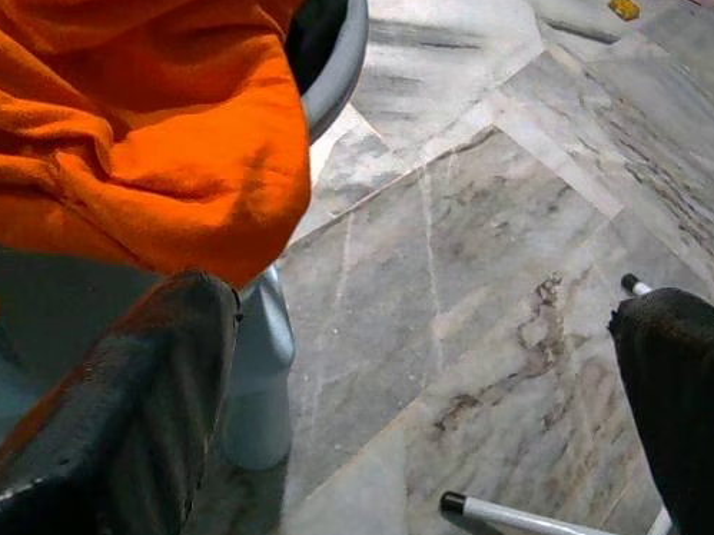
the spot at [644, 155] depth estimate	121.0 centimetres.
farther of the spot at [514, 142] and the spot at [325, 62]	The spot at [514, 142].
farther from lens, the spot at [208, 35] or the spot at [583, 79]	The spot at [583, 79].
depth of the spot at [660, 100]	132.6 centimetres.
sensor-to-spot at [329, 119] distance	25.0 centimetres.
